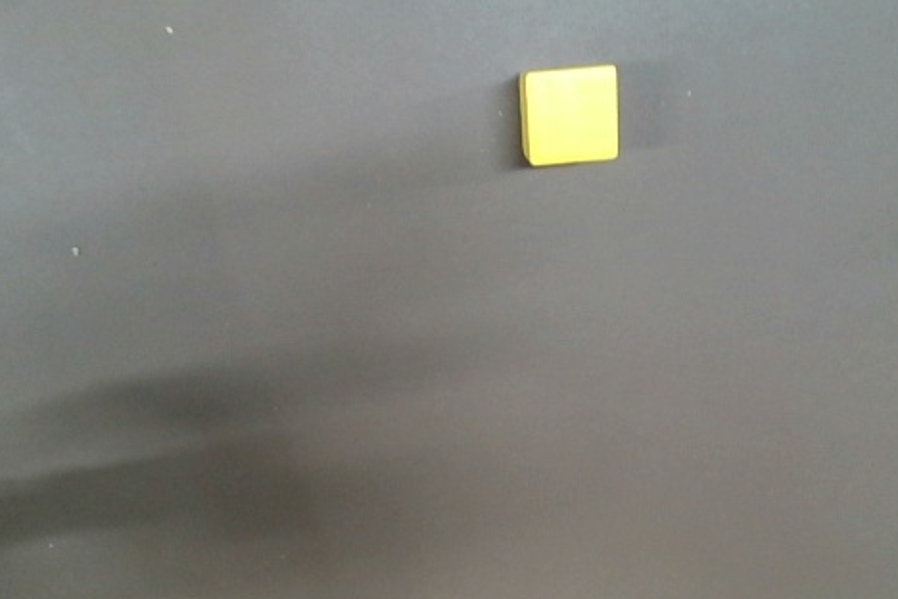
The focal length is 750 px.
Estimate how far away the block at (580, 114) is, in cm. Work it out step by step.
Actual size ≈ 5.2 cm
Opposite edges: (523, 118), (617, 113)
Size in the image = √((617 − 523)² + (118 − 113)²) = 94 px
Distance from the camera = focal length × actual size / size in the image = 750 × 5.2 / 94 = 41.5 cm
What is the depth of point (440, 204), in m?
0.47
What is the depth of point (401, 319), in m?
0.50
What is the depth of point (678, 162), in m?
0.46
